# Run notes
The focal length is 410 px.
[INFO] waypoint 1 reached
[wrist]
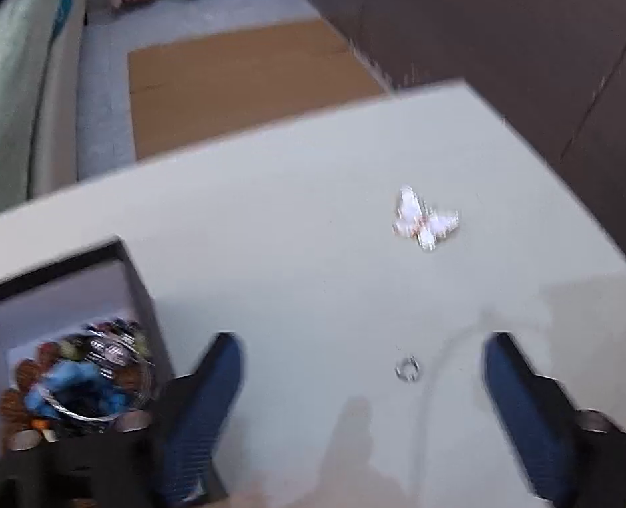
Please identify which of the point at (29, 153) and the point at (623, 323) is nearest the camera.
The point at (623, 323)
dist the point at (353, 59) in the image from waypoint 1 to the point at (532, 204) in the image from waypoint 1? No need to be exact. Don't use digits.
One hundred one centimetres
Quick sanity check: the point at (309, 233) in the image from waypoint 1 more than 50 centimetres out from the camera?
No
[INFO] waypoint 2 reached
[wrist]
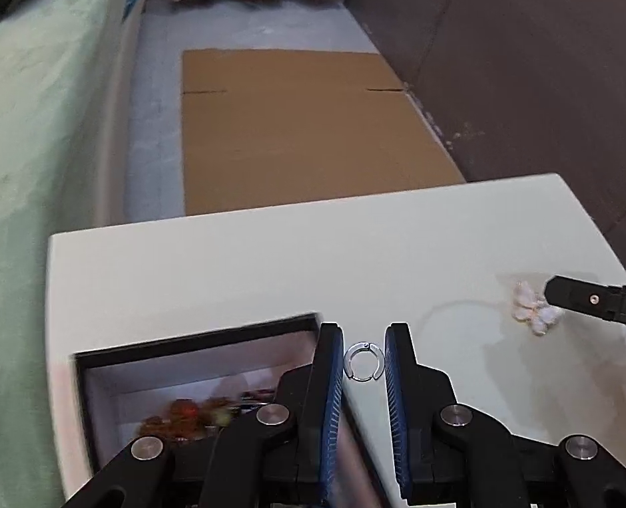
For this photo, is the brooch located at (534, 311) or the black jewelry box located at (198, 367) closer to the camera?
The black jewelry box
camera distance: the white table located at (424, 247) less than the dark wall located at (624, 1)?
Yes
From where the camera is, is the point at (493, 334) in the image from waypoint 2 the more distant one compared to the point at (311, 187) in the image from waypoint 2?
No
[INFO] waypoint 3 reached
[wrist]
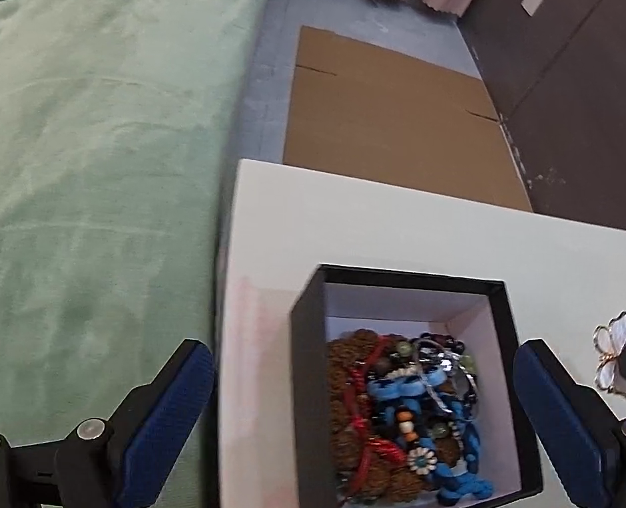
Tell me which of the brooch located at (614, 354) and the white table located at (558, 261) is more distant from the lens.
The white table
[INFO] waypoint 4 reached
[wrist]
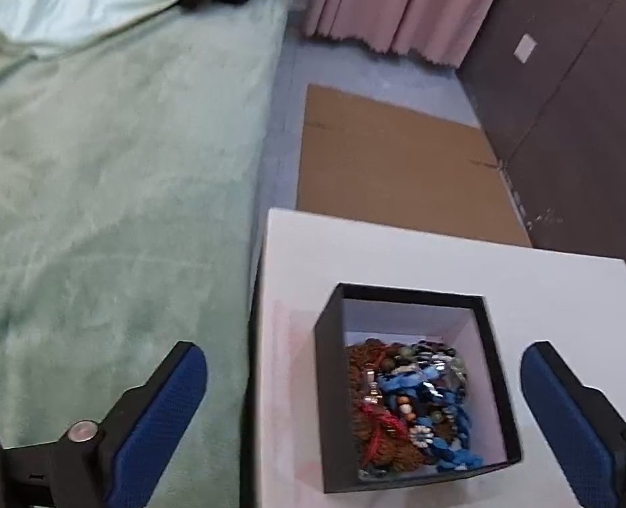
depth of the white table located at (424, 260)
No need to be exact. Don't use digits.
Thirty-four centimetres
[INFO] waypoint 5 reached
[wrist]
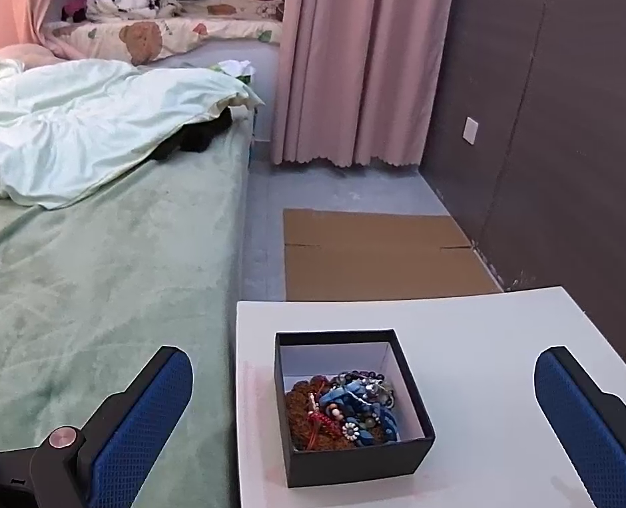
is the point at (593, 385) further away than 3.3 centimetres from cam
Yes
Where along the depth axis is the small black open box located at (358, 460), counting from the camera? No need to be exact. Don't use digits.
Twenty-six centimetres
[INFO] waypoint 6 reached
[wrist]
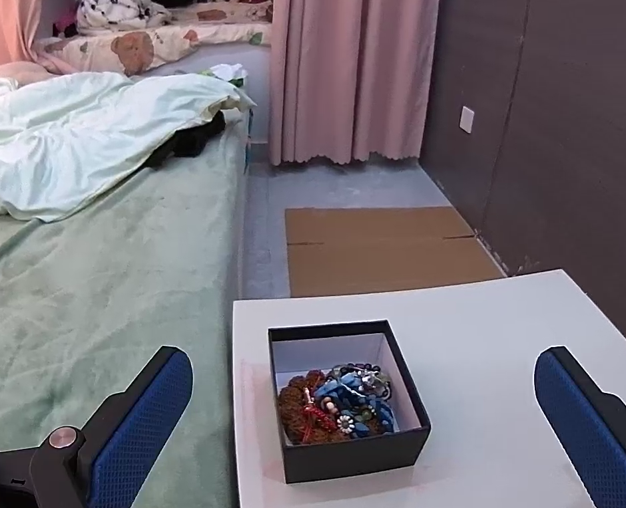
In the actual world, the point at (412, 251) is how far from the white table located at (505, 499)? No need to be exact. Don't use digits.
One hundred eleven centimetres
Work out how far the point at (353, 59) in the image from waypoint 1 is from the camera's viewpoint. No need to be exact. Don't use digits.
One hundred twelve centimetres
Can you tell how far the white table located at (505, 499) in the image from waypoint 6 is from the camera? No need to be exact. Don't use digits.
Twenty-five centimetres
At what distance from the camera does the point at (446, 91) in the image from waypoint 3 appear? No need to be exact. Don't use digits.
One hundred nineteen centimetres
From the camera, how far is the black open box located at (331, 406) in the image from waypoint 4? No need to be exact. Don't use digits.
Twenty-two centimetres
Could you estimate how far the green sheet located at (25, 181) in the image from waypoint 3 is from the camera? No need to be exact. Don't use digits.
Twenty-one centimetres
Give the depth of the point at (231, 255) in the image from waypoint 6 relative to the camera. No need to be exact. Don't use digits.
Fifty-seven centimetres
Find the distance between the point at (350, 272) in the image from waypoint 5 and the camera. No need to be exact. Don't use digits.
One hundred twenty-five centimetres
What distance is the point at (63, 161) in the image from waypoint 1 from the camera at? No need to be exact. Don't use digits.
Sixty centimetres
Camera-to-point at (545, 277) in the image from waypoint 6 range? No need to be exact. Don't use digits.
Forty-nine centimetres
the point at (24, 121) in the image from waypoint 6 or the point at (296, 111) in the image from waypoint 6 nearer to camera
The point at (24, 121) in the image from waypoint 6
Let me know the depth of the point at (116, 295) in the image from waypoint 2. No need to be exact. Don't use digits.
Twenty-one centimetres
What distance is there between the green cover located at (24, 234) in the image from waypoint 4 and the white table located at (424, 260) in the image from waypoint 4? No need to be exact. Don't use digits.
Thirty-three centimetres
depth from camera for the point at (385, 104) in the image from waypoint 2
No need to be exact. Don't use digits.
One hundred thirteen centimetres
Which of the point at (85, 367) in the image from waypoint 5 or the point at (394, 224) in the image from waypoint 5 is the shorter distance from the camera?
The point at (85, 367) in the image from waypoint 5
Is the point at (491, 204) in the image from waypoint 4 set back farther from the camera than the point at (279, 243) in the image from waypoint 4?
Yes
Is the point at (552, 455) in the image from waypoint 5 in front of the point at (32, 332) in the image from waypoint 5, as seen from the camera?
Yes
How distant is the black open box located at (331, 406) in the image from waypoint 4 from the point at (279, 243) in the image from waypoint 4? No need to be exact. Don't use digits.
Fourteen centimetres
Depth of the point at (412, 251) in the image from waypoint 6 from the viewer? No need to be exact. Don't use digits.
One hundred thirty-three centimetres
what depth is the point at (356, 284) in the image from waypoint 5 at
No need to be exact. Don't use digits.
One hundred twenty-one centimetres
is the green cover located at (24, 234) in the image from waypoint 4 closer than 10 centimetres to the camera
No
